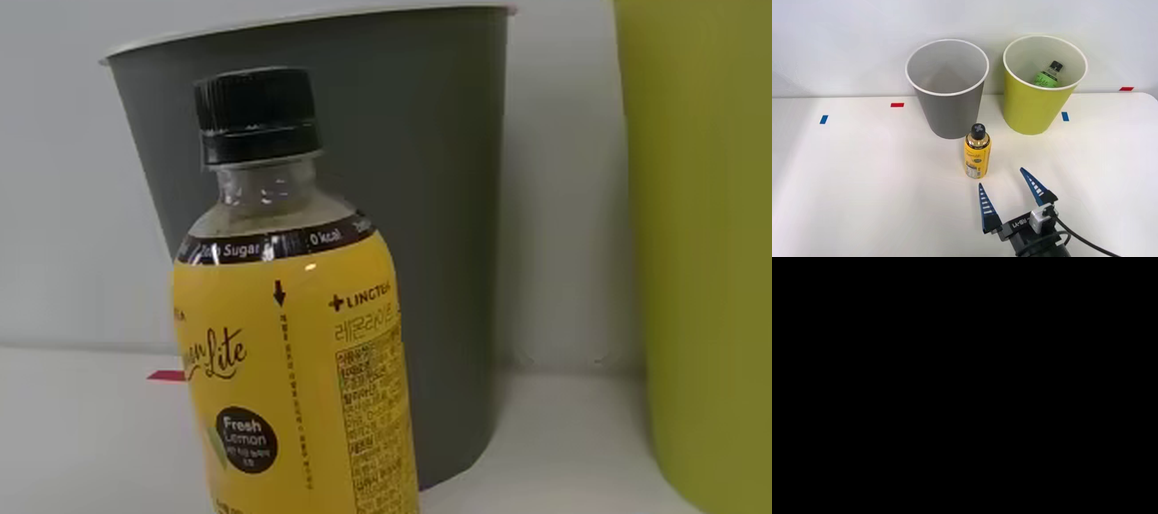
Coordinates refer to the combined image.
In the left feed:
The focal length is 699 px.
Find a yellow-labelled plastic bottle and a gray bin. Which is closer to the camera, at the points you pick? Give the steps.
Yellow-labelled plastic bottle: pixel (302, 448), depth ≈ 18.0 cm
Gray bin: pixel (428, 220), depth ≈ 31.1 cm
Depths: 18.0 < 31.1
Answer: yellow-labelled plastic bottle
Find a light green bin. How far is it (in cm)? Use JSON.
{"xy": [719, 238], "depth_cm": 26.1}
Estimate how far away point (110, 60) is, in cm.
30.7
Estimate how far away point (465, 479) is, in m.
0.37
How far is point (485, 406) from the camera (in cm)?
38.6
